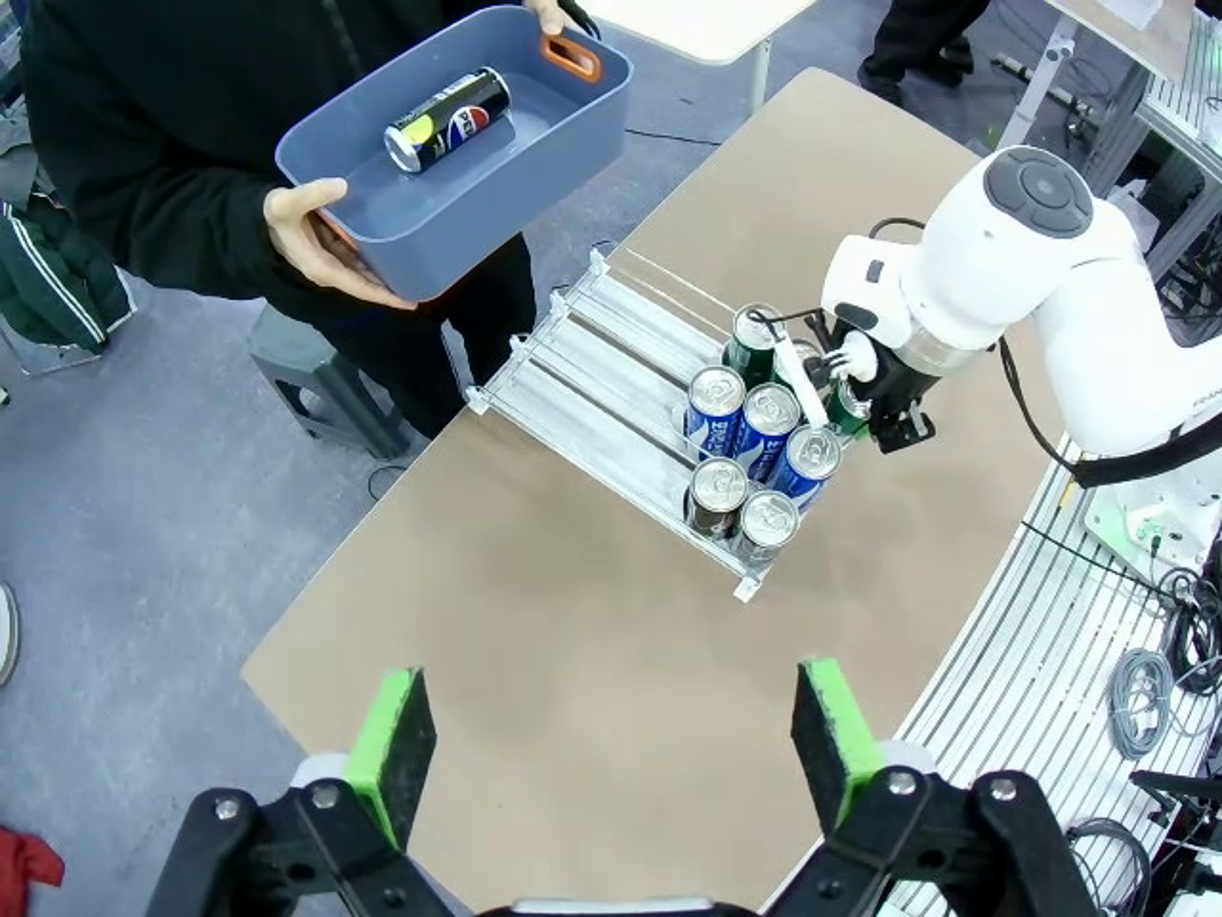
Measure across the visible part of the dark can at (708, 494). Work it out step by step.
True span ≈ 4.7 cm
Opposite edges: (690, 488), (741, 505)
Apparent span = √((741 − 690)² + (505 − 488)²) = 54 px
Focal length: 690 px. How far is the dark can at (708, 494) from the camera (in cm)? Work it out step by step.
Distance from the camera = focal length × true span ÷ apparent span = 690 × 4.7 ÷ 54 = 60.1 cm
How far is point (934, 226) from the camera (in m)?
0.38
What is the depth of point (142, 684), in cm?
152.6
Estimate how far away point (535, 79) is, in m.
0.60
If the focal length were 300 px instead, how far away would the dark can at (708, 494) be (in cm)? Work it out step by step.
Distance from the camera = focal length × true span ÷ apparent span = 300 × 4.7 ÷ 54 = 26.1 cm
